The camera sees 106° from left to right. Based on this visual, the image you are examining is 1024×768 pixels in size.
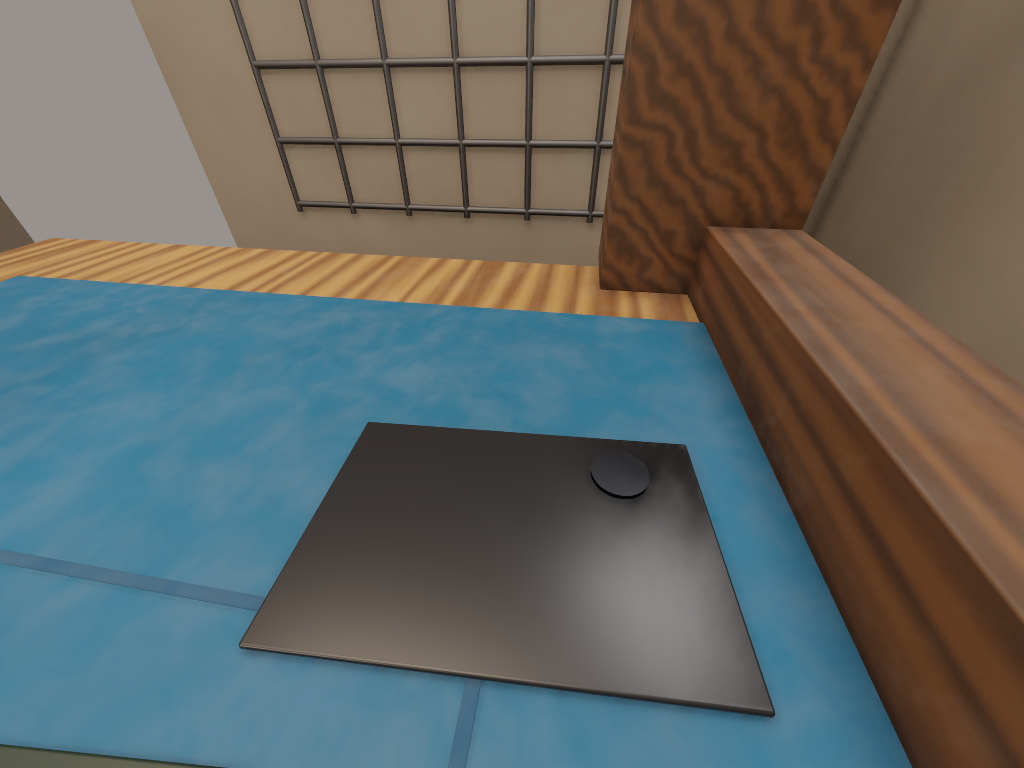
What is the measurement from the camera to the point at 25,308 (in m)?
0.547

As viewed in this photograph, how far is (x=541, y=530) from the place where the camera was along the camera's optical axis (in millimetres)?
265

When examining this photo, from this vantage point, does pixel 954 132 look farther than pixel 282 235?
No

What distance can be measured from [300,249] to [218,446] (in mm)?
994

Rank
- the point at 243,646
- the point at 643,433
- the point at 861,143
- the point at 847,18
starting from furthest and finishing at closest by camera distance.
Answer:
the point at 861,143 > the point at 847,18 > the point at 643,433 > the point at 243,646

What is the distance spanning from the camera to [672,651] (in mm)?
208

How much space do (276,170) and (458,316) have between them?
34.29 inches

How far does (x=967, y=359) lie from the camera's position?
0.892 feet

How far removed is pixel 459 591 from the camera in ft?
0.767

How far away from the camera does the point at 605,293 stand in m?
0.594

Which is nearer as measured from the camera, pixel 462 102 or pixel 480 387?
pixel 480 387

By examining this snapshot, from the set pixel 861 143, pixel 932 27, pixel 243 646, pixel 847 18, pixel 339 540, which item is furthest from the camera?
pixel 861 143

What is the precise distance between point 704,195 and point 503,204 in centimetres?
58.2

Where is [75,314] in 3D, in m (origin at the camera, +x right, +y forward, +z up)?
(-0.598, 0.532, 0.095)

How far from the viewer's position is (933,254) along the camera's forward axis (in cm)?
59.6

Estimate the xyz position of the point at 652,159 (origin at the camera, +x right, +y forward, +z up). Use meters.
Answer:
(0.177, 0.490, 0.283)

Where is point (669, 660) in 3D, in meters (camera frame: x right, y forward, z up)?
(0.083, 0.205, -0.146)

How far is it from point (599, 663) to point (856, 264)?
0.916m

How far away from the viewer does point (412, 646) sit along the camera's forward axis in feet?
0.692

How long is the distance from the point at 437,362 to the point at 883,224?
2.751 ft

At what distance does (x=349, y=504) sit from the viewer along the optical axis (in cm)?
28.3

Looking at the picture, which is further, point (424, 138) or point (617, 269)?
point (424, 138)

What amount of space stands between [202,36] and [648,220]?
108.5 centimetres
